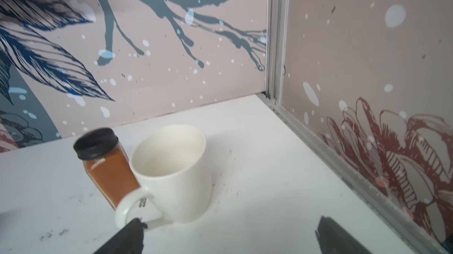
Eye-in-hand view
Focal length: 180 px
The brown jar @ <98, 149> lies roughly 19.1cm from the fingertips.
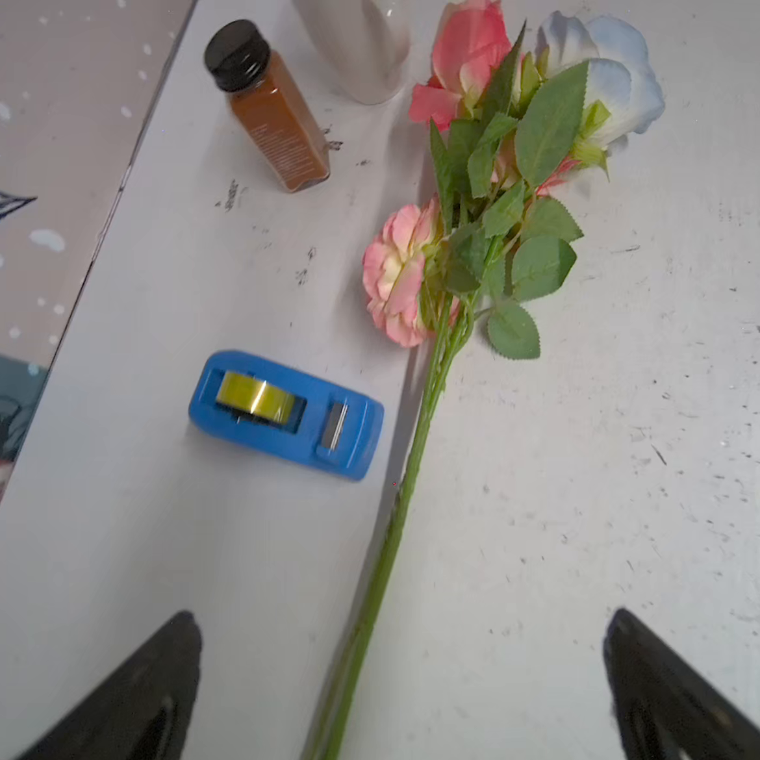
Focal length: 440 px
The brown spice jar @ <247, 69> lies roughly 32.2cm from the fingertips.
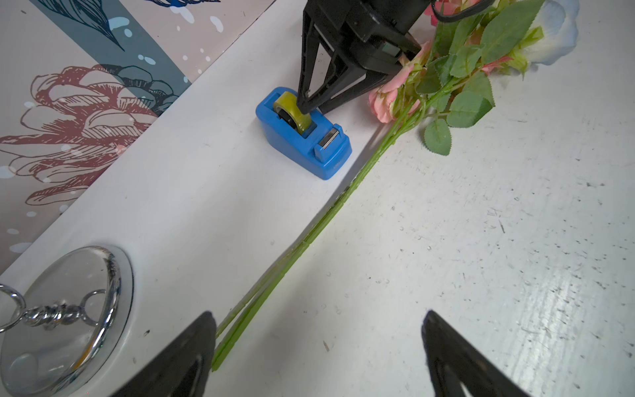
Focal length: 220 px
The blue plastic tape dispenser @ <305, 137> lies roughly 19.8cm from the fingertips.
